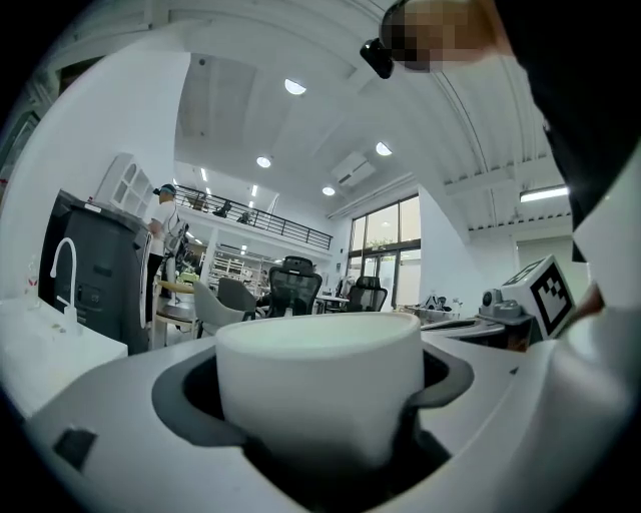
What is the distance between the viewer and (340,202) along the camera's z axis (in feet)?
22.250

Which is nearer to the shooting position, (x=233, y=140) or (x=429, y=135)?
(x=429, y=135)

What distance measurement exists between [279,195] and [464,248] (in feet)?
21.923

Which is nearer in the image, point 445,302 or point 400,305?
point 445,302

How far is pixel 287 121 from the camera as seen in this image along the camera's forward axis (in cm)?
369.4

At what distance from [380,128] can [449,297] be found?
3.540 m

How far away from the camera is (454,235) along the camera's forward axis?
295.4cm

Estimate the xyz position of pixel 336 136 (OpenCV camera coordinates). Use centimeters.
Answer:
(42.6, -380.3, 398.5)

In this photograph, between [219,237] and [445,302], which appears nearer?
[445,302]

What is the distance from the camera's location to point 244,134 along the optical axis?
161.98 inches

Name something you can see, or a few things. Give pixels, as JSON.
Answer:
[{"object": "white cup", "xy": [318, 392]}]

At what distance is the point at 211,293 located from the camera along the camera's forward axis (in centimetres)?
81.3

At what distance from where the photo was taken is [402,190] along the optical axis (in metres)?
4.480

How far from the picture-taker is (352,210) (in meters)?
6.194

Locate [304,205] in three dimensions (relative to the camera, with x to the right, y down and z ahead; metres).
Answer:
(-0.786, -2.382, 6.637)

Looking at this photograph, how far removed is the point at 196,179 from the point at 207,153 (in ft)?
5.220

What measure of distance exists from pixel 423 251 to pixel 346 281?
2868 millimetres

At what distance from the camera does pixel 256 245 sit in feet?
19.615
